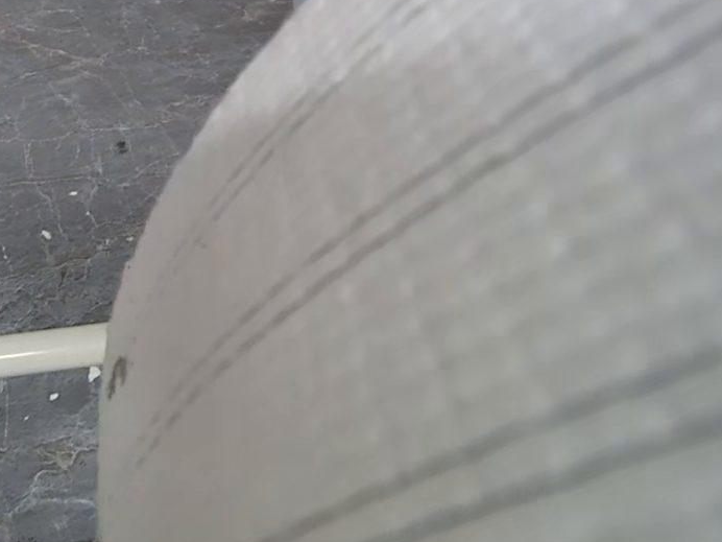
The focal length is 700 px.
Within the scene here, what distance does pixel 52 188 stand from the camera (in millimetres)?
292

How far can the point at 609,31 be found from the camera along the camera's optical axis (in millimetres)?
54

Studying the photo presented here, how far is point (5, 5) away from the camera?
1.250 feet

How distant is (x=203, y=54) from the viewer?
0.384m

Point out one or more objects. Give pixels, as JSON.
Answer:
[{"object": "white-grey striped insole", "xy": [629, 306]}]

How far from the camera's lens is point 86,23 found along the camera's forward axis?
0.384 meters

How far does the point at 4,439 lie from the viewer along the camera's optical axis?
0.699ft

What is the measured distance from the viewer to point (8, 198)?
0.281 metres

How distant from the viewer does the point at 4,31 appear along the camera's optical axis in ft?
1.193

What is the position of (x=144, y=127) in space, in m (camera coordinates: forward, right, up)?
(0.334, -0.105, 0.067)

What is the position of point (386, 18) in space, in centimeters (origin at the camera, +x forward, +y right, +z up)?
(6.5, 0.2, 2.1)
